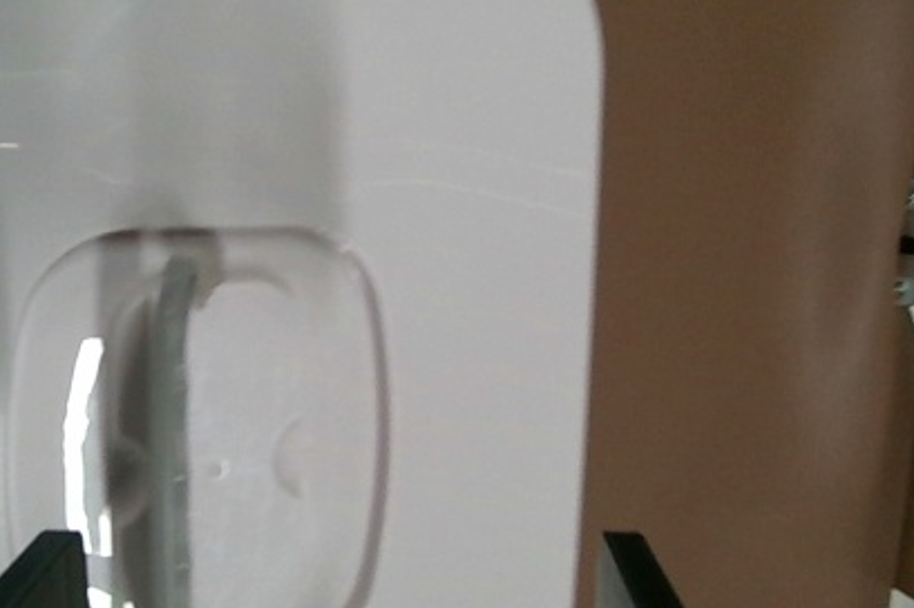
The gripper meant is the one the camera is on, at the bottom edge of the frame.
Q1. How far to go forward till I'm level with the white lid near (416,52)? A rough figure will do.
A1. The white lid near (416,52): 4 inches.

Q2. Camera frame question: should the TCP go up or down to point at the white lid near (416,52)?
A2. It has to go up to point at the white lid near (416,52).

